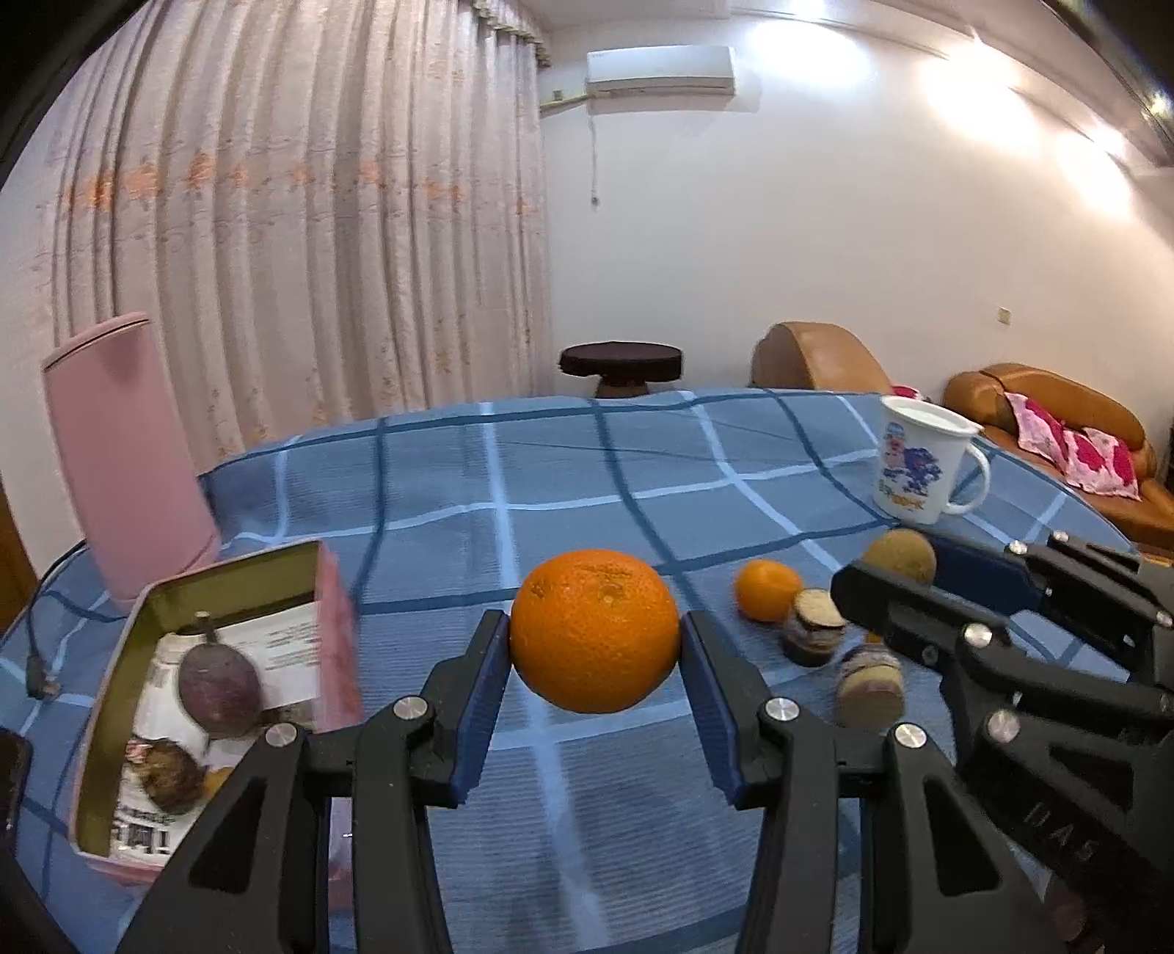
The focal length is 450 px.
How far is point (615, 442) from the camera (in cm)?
41.7
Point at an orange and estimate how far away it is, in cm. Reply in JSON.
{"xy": [593, 617], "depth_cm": 10.5}
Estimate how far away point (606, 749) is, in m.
0.174
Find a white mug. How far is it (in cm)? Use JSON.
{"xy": [923, 439], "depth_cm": 29.7}
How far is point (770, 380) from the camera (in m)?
1.720
